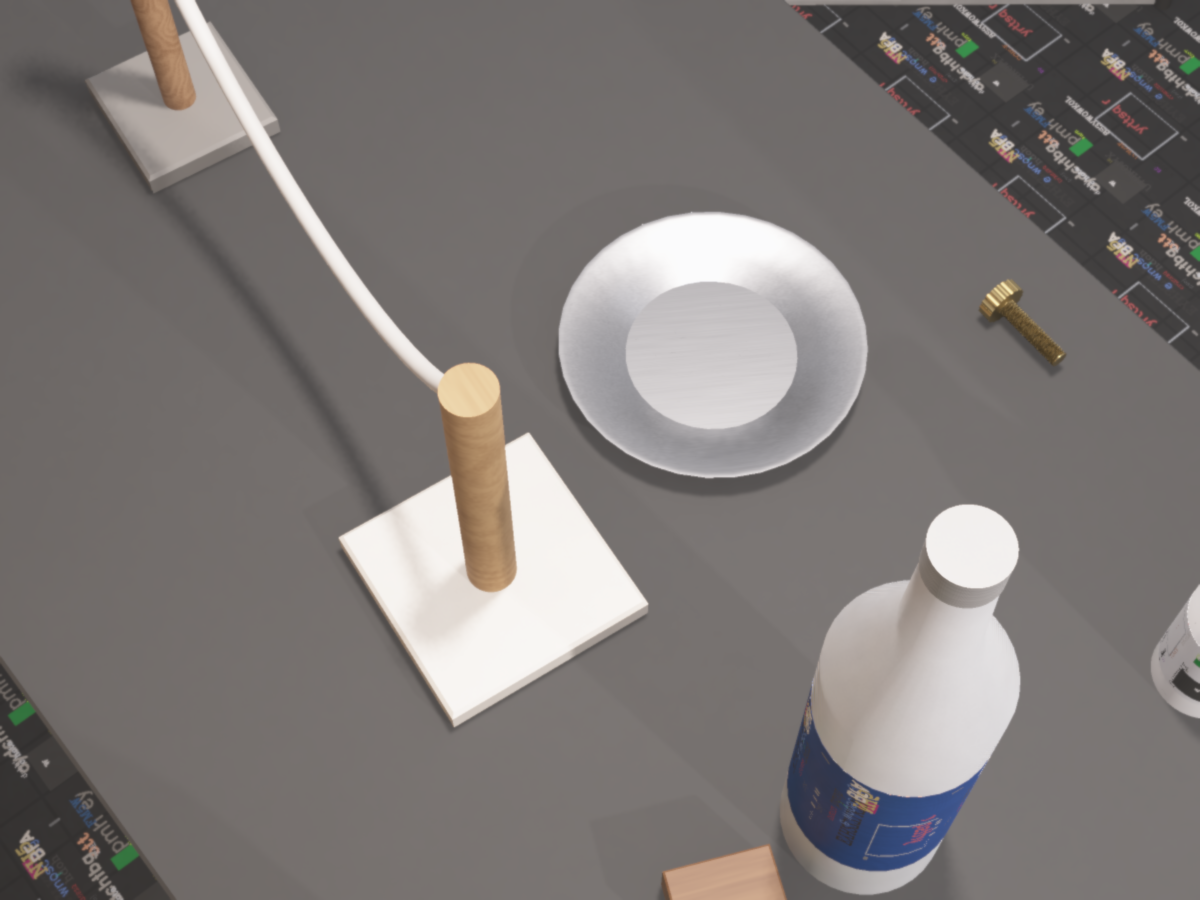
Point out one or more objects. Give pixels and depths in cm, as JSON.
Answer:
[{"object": "bottle", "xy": [904, 711], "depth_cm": 68.5}, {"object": "bolt", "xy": [1014, 314], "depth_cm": 99.2}]

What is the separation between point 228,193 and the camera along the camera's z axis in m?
1.05

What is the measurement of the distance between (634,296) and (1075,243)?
111.3 cm

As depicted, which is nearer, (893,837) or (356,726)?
(893,837)

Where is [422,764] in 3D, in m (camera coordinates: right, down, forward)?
(-0.084, 0.149, 0.895)

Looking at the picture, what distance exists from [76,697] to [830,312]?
42.9 cm

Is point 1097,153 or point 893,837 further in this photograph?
point 1097,153

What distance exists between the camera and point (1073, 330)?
1.00 meters

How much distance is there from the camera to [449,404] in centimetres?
76.3

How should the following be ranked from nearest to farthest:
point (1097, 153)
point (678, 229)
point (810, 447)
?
point (810, 447) < point (678, 229) < point (1097, 153)

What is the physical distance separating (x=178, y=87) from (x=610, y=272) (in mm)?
262

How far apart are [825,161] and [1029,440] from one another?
0.20m

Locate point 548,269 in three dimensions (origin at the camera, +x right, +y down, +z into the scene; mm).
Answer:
(-28, -98, 1024)

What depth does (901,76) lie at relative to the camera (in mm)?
2102

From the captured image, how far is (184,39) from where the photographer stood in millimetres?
1079

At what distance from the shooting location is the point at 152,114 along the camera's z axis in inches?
41.49

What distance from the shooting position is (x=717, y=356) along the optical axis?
0.99 m

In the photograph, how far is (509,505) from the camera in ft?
2.81
